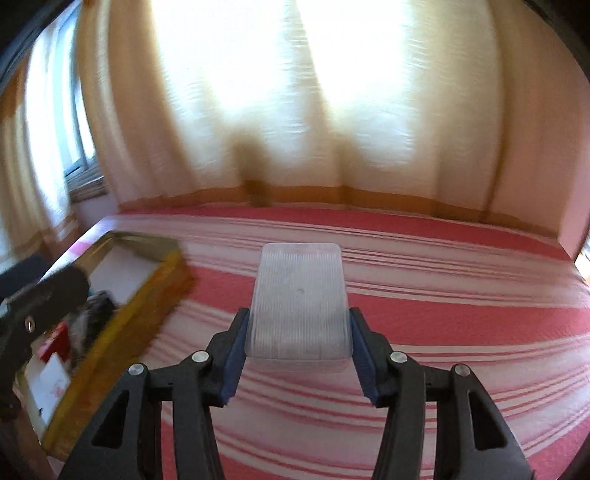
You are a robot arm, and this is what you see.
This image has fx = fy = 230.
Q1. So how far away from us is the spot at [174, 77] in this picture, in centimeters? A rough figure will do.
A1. The distance from the camera to the spot at [174, 77] is 22 cm.

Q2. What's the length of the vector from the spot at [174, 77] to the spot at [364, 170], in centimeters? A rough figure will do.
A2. The straight-line distance between the spot at [174, 77] and the spot at [364, 170] is 33 cm.

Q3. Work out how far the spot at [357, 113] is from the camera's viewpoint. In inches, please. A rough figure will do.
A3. The spot at [357, 113] is at a depth of 10 in.

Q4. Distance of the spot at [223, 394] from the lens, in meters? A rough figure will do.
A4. Seen from the camera, the spot at [223, 394] lies at a depth of 0.07 m.

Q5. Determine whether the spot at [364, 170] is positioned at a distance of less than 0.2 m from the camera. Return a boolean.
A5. false

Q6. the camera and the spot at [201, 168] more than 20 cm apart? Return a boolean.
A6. true

